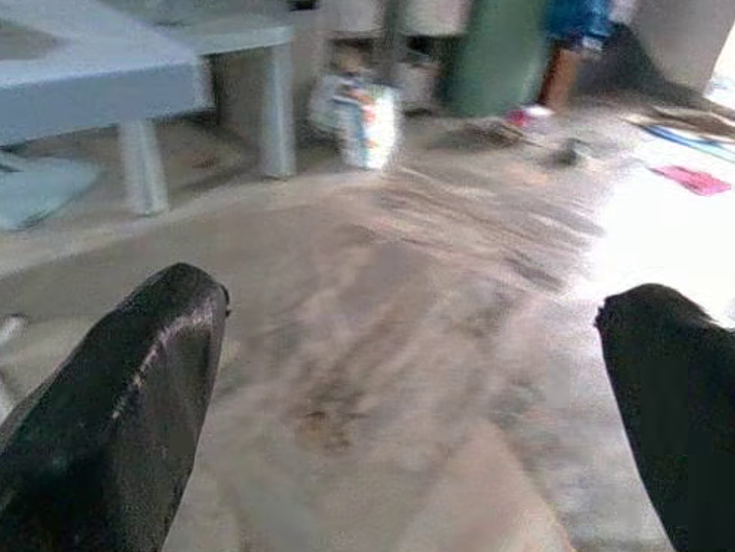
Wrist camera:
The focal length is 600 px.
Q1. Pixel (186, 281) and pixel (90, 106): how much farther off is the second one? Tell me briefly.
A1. 34.3 cm behind.

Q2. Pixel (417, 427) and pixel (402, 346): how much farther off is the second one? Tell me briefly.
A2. 17.0 cm behind.

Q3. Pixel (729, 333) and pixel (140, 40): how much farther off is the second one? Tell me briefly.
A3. 42.7 cm behind.

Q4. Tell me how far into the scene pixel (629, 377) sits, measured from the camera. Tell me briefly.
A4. Looks like 9.5 cm.

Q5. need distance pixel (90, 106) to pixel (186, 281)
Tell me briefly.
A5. 40.4 cm or so.

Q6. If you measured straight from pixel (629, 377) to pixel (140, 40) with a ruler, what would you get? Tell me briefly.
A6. About 51.7 cm, straight-line.

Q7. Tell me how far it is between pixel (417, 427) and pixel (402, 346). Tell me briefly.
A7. Roughly 21.3 cm in a straight line.

